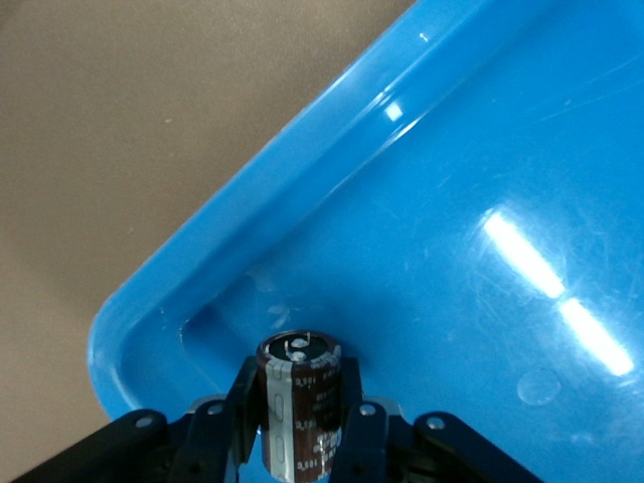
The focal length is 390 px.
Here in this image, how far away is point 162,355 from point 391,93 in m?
0.13

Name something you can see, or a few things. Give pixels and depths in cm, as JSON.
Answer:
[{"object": "dark cylindrical capacitor", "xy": [299, 396], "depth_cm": 12.9}]

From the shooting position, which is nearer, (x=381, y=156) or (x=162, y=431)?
(x=162, y=431)

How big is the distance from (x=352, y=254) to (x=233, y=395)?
0.218 ft

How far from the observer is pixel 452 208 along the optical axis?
0.14 metres

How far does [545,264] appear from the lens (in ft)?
0.47

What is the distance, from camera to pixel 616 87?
0.13 m

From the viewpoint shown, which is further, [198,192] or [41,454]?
[41,454]

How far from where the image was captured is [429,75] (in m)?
0.13

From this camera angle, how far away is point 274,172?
0.12 metres

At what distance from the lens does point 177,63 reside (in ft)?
0.50

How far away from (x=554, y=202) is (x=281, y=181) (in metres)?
0.10

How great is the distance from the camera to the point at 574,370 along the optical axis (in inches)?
5.94

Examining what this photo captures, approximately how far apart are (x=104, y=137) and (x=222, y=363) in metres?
0.11

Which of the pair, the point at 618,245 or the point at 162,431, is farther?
the point at 618,245

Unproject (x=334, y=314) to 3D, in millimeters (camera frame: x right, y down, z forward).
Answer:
(4, 28, 159)

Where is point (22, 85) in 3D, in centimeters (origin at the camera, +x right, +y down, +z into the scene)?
(-12.6, -6.7, 16.2)

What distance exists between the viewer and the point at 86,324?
0.586ft
